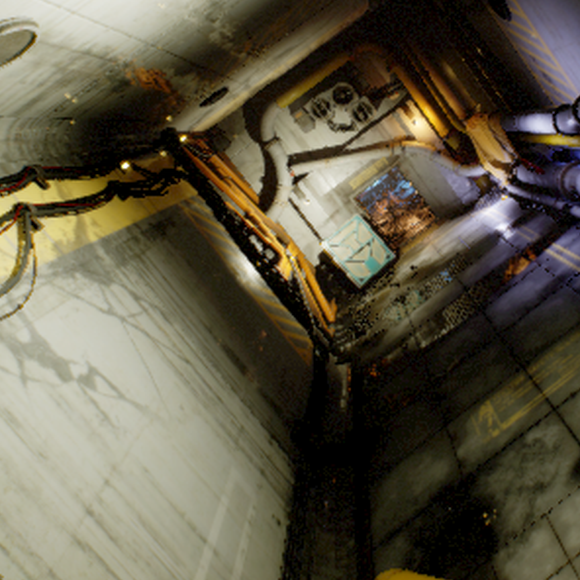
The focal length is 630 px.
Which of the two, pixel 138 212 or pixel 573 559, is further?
pixel 138 212

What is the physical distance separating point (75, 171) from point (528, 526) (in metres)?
7.73

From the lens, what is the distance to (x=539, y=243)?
43.0ft

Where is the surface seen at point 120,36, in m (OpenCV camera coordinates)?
(-2.07, -3.20, 7.94)

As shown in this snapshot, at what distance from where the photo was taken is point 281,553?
8.39m

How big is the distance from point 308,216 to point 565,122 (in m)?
11.4

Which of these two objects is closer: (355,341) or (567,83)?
(567,83)

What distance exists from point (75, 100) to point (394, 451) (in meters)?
7.17

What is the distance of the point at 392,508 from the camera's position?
9.28 metres

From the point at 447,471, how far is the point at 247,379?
354 cm

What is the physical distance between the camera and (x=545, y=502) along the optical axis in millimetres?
7037

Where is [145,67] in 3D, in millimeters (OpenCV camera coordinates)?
(-2181, -3494, 9883)

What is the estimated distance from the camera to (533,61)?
43.3ft

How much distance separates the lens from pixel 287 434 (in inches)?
425

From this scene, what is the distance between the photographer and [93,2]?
656 centimetres

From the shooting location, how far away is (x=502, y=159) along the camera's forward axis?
1715cm

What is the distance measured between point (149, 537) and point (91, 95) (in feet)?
20.0

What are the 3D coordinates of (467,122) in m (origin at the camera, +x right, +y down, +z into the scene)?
(5.77, -5.45, 19.22)

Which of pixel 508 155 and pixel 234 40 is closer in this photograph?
pixel 234 40

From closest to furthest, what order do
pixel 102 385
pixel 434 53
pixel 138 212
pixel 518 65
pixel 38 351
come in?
pixel 38 351, pixel 102 385, pixel 138 212, pixel 518 65, pixel 434 53

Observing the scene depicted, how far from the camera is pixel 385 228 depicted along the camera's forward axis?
85.1 ft

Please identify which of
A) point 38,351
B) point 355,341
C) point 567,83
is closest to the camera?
point 38,351

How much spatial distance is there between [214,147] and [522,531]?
15.3m
